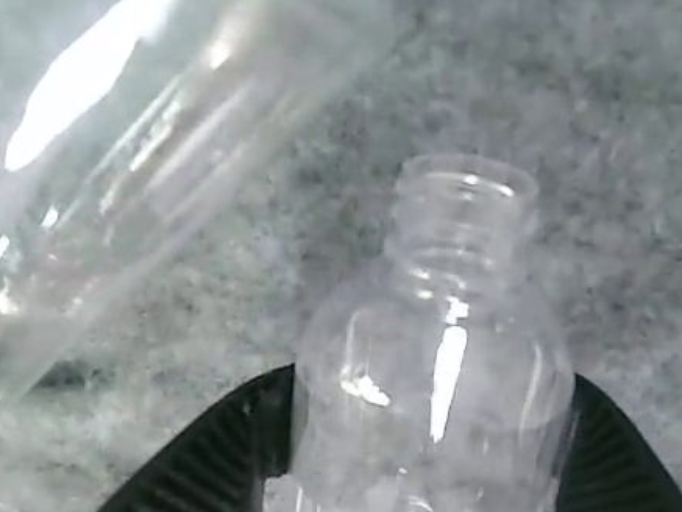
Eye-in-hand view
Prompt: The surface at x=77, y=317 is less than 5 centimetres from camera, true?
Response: No.

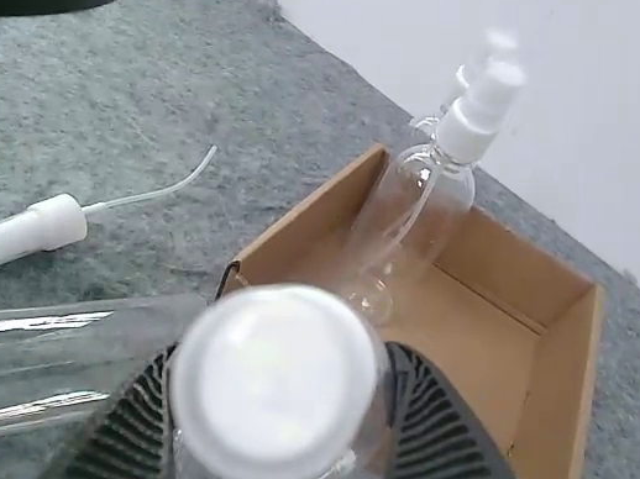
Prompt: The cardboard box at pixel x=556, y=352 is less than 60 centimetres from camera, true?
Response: Yes.

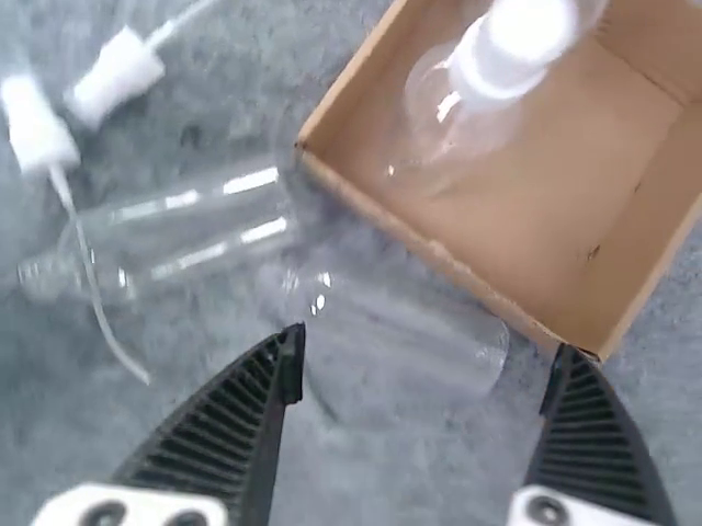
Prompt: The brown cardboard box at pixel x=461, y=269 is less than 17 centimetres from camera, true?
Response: No.

